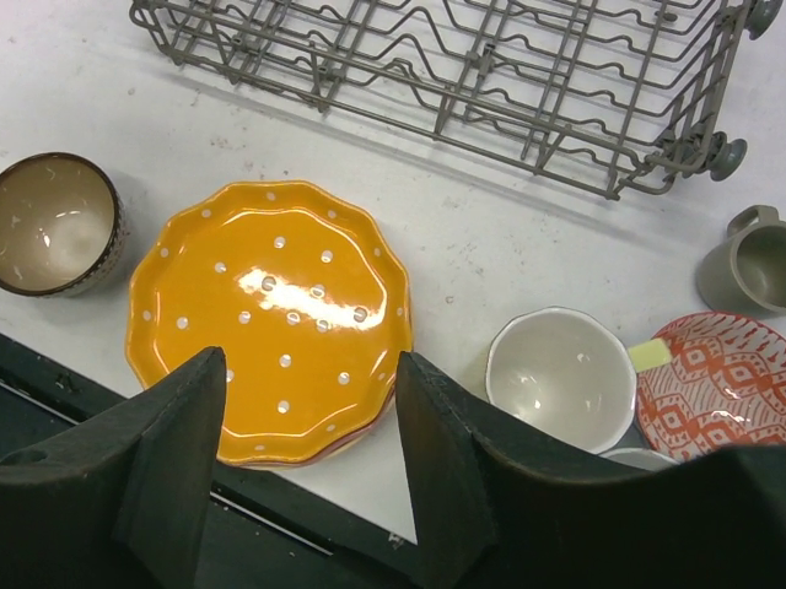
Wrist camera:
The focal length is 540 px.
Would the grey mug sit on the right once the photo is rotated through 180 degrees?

no

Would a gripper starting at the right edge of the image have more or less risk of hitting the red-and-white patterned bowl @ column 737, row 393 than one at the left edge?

more

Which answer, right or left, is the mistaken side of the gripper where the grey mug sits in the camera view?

left

